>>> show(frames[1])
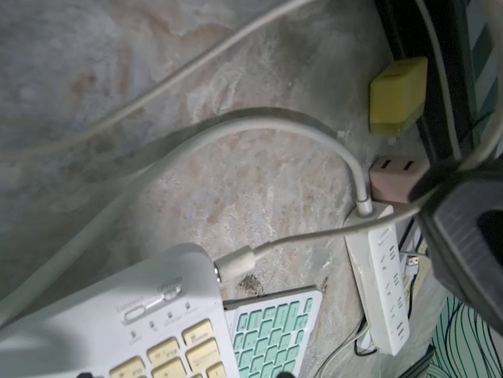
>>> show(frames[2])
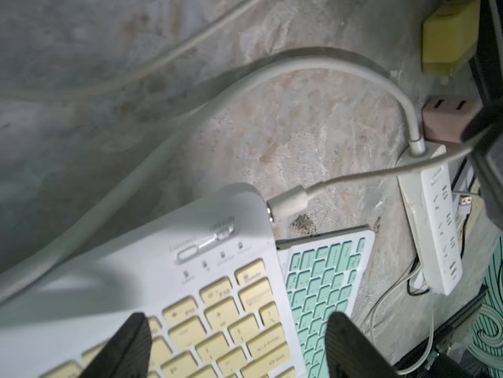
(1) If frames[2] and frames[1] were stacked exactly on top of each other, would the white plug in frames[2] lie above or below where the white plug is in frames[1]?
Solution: above
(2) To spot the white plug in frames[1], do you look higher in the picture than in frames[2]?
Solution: no
